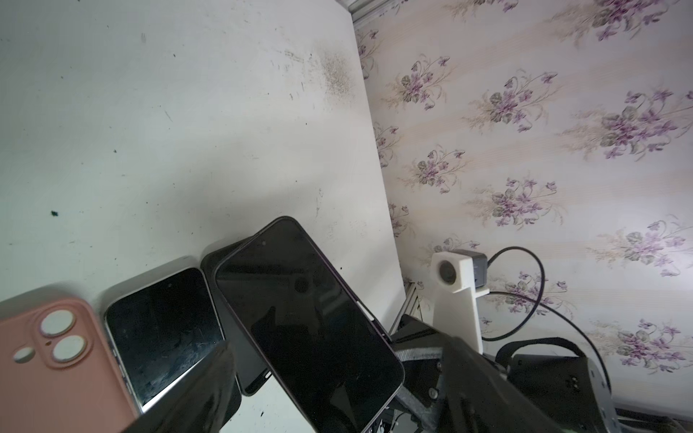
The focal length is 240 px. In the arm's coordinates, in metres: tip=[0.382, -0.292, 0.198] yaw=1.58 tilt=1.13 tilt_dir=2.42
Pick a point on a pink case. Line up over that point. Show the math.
Pink case: pixel (70, 397)
Spot straight below the gripper: (153, 321)
Offset right in the picture ≈ -0.036 m
Offset up in the picture ≈ -0.041 m
Picture right, in the arm's axes = (cos(yaw), sin(yaw)) = (cos(1.58), sin(1.58)) = (-0.009, 1.000)
Picture up, in the arm's axes = (-sin(yaw), cos(yaw)) = (-1.000, -0.009)
Move = offset right × picture right + offset up × picture up = -0.036 × (-0.009, 1.000) + (-0.041) × (-1.000, -0.009) = (0.041, -0.036) m
New position = tip + move = (0.382, -0.292) + (0.041, -0.036) = (0.423, -0.328) m
Length of the move = √(0.041² + (-0.036)²) = 0.055 m
Already lined up (within 0.02 m)? 0.055 ≥ 0.02, so no
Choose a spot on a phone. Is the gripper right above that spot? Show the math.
Phone: pixel (326, 350)
Spot straight below the gripper: (153, 321)
Offset right in the picture ≈ 0.067 m
Offset up in the picture ≈ -0.018 m
Picture right, in the arm's axes = (cos(yaw), sin(yaw)) = (cos(1.58), sin(1.58)) = (-0.009, 1.000)
Picture up, in the arm's axes = (-sin(yaw), cos(yaw)) = (-1.000, -0.009)
Move = offset right × picture right + offset up × picture up = 0.067 × (-0.009, 1.000) + (-0.018) × (-1.000, -0.009) = (0.017, 0.067) m
New position = tip + move = (0.382, -0.292) + (0.017, 0.067) = (0.399, -0.225) m
Length of the move = √(0.017² + 0.067²) = 0.069 m
Lined up (within 0.02 m)? 0.069 ≥ 0.02, so no
